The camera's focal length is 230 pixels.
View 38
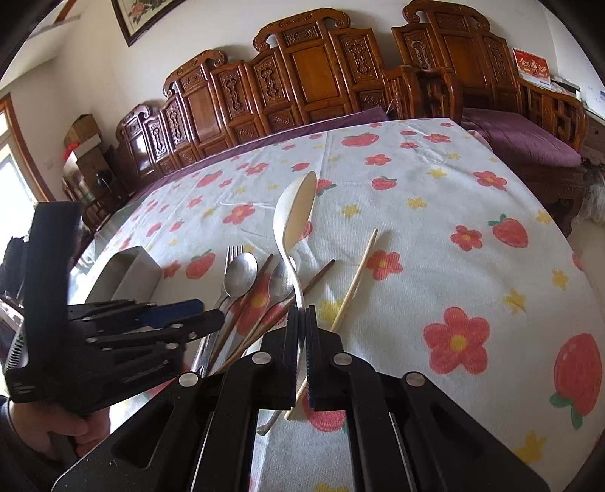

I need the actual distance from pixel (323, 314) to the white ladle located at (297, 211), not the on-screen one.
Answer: about 0.089 m
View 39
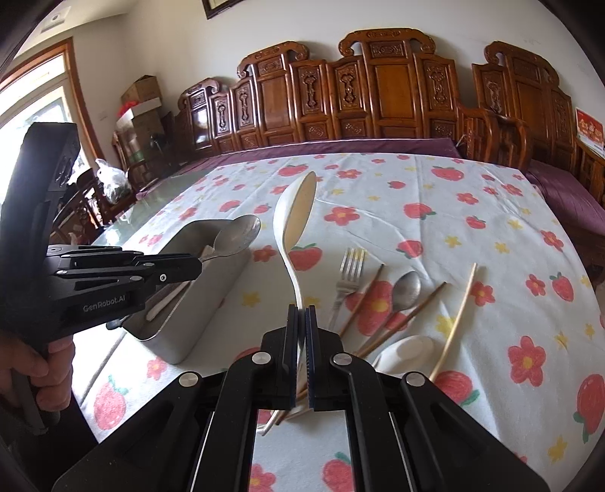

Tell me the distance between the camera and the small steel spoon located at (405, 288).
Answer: about 0.226 m
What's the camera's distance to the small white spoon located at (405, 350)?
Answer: about 0.169 m
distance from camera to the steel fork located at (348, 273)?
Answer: about 0.272 m
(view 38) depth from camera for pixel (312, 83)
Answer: about 0.935 m
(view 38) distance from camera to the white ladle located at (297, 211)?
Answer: about 0.151 m
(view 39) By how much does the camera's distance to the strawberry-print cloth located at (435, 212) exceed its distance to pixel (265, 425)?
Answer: about 0.165 m
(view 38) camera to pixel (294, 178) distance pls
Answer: about 0.381 m
